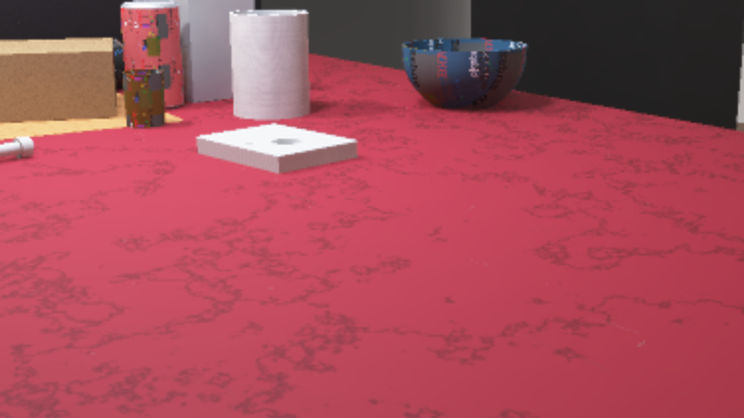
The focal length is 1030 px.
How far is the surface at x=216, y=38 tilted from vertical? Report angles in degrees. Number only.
0
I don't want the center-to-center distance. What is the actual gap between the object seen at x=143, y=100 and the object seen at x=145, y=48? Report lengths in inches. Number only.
2.5
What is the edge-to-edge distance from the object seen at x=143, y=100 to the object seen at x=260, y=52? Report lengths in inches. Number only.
3.3
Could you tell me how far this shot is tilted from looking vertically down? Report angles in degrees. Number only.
75
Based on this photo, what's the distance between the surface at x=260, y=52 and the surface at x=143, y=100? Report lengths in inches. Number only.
5.3
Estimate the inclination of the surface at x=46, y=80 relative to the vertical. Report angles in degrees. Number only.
0
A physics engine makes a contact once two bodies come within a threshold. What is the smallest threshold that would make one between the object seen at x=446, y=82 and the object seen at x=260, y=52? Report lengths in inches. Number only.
4.4
